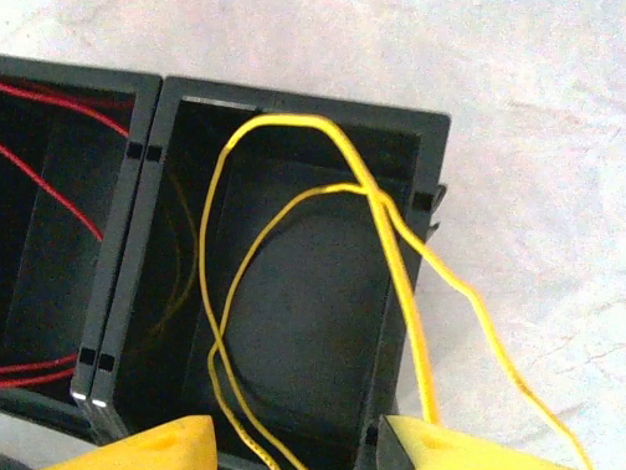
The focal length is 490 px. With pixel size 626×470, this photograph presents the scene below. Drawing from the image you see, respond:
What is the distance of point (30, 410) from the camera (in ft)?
0.805

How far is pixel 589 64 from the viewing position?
26.1cm

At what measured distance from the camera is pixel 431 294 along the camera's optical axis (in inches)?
10.14

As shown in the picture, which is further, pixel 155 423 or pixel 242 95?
pixel 155 423

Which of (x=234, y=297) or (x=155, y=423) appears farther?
(x=234, y=297)

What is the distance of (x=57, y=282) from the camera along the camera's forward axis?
285 mm

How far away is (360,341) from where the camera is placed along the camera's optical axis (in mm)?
255

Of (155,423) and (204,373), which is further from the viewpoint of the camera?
(204,373)

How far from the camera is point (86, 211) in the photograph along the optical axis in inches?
11.35

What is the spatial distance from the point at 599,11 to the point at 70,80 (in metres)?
0.265

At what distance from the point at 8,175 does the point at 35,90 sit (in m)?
0.065

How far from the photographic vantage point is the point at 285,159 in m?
0.271

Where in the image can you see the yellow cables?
[281, 119]

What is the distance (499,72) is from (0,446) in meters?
0.362

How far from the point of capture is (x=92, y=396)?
0.635 feet

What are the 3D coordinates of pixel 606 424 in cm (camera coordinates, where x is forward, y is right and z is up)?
(23.8, 14.2, -9.2)

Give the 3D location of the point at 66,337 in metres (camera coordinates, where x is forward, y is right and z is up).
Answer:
(0.279, -0.146, -0.061)

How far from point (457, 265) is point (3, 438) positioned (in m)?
0.287
